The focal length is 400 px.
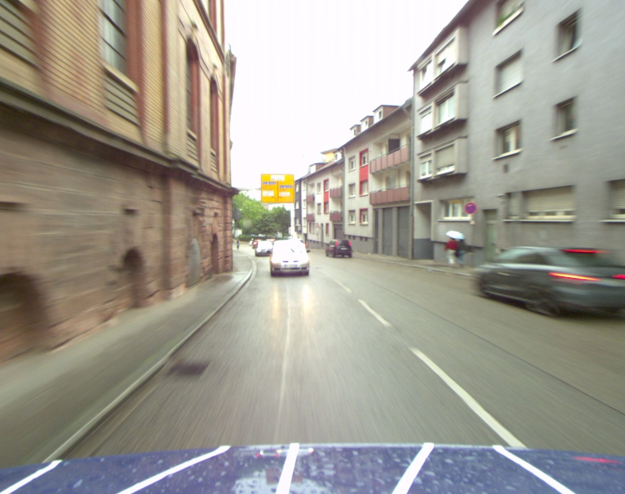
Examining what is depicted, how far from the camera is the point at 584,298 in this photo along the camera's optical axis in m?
6.87

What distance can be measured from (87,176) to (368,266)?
57.8 feet

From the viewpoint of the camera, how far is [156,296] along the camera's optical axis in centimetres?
886

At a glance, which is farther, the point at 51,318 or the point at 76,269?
the point at 76,269

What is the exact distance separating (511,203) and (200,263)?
13.1 m

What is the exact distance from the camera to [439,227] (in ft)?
77.8

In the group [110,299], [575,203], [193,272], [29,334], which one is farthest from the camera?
[575,203]

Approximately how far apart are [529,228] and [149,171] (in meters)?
14.0

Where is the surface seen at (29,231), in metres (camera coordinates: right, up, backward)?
(-3.38, 0.18, -4.57)

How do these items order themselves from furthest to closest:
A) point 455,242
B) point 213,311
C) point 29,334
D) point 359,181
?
1. point 359,181
2. point 455,242
3. point 213,311
4. point 29,334

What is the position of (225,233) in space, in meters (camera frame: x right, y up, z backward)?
(-3.86, 0.62, -17.19)

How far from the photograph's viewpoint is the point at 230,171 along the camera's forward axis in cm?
1791

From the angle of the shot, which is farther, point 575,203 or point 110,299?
point 575,203

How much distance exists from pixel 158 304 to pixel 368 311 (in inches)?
187

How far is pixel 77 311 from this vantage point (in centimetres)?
558

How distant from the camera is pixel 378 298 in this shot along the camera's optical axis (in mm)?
10772

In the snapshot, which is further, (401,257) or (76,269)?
(401,257)

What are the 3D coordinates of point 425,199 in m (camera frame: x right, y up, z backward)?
(7.11, 2.99, -25.65)

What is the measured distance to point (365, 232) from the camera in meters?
38.3

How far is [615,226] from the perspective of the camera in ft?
38.5

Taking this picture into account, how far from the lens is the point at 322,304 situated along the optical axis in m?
10.00

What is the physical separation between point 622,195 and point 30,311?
14349 millimetres

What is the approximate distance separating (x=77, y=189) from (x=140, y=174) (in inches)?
86.6
